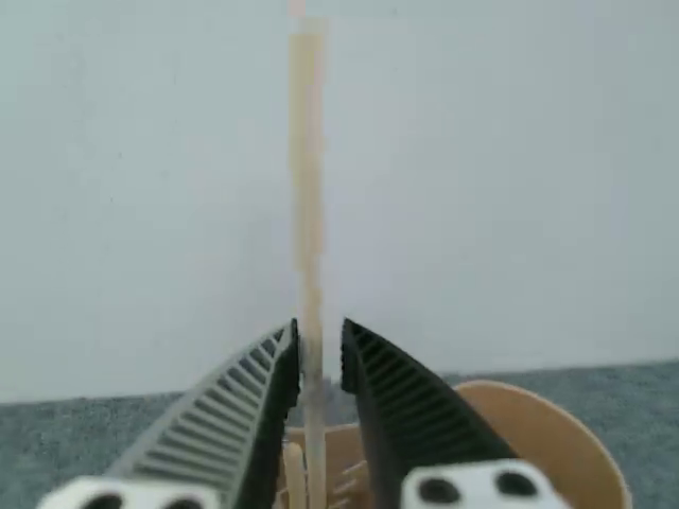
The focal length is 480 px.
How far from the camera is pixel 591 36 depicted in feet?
0.994

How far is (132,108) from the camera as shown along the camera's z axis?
0.245 meters

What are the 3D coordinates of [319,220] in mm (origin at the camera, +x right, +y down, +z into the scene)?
(-12, -24, 316)

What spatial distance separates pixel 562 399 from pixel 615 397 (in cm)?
6.9

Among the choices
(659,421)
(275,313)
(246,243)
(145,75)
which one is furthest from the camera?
(659,421)

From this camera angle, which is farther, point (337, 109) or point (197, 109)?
point (337, 109)

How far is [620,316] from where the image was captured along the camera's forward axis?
0.486m

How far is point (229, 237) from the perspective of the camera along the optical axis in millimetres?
302

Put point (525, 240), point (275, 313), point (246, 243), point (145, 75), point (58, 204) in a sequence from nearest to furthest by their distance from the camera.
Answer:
point (145, 75)
point (58, 204)
point (246, 243)
point (275, 313)
point (525, 240)

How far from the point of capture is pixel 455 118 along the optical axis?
0.304 m

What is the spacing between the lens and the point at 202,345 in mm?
347

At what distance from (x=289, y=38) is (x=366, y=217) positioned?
0.124 m

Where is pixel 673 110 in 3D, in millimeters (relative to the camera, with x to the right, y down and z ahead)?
(251, -109, 357)

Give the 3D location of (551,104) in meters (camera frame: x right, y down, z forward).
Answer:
(0.142, -0.101, 0.320)

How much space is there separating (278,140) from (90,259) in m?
0.131

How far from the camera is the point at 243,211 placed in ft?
0.967

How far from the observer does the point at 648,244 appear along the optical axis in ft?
1.430

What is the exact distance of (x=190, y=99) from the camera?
0.822 ft

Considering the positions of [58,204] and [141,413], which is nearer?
[58,204]

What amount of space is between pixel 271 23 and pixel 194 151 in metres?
0.078

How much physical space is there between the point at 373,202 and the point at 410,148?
0.136ft

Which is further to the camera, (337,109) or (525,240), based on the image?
(525,240)

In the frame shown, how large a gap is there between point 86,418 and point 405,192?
27.9 centimetres
